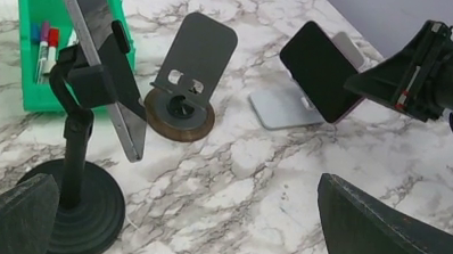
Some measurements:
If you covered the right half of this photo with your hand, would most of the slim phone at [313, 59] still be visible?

no

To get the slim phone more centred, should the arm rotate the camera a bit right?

yes

